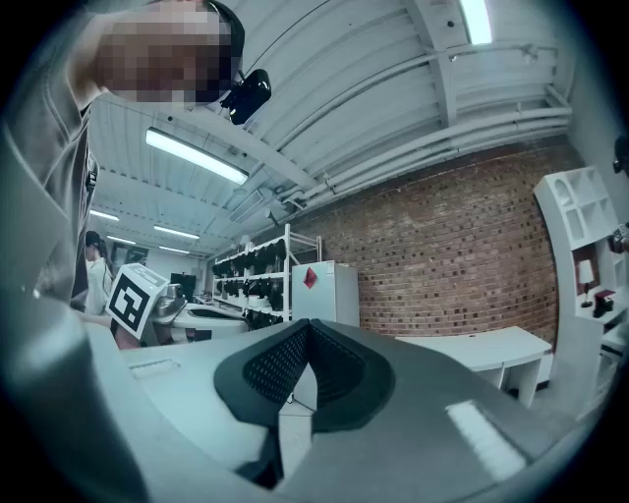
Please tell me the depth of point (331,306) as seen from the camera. About 1.16 metres from the camera.
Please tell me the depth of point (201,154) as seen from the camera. About 1.09 metres from the camera.
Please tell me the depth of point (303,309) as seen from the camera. About 1.33 metres from the camera.
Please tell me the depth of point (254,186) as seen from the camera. About 2.21 metres from the camera.
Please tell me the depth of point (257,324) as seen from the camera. About 1.57 metres from the camera.
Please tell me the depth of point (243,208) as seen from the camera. About 2.40 metres from the camera.
